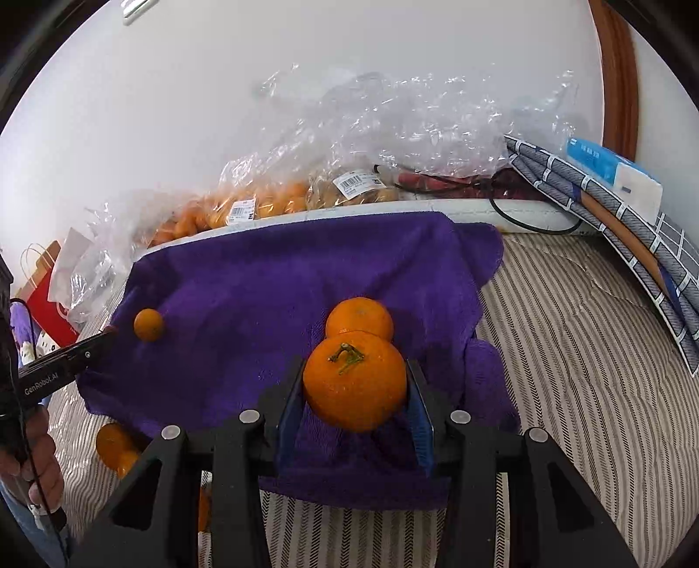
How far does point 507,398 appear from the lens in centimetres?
11.2

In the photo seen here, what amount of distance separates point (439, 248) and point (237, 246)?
0.20 metres

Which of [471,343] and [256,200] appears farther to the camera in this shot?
[256,200]

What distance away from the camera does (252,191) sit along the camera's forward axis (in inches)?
13.20

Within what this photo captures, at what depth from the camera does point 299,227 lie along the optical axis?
0.24m

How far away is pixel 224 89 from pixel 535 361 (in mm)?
498

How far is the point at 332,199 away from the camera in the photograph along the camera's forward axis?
0.28 meters

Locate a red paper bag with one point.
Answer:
(47,306)

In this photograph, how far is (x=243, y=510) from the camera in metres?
0.04

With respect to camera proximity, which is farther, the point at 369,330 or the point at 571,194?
the point at 571,194

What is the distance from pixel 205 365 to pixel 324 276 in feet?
0.40

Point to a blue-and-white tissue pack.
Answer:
(611, 168)

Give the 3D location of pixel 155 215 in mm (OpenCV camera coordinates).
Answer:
(-295, -121, 304)

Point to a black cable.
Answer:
(537, 229)

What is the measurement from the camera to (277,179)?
1.080 feet

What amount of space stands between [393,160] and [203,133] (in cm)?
32.1

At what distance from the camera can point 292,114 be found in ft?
1.03

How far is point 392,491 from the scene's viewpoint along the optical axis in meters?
0.08

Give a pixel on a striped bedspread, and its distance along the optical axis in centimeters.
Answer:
(567, 349), 14.0 centimeters

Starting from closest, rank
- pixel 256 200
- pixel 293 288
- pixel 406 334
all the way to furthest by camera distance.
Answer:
pixel 406 334, pixel 293 288, pixel 256 200

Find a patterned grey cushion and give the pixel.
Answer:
(611, 227)

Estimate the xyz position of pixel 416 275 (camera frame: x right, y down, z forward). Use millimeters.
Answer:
(46, -16, 198)
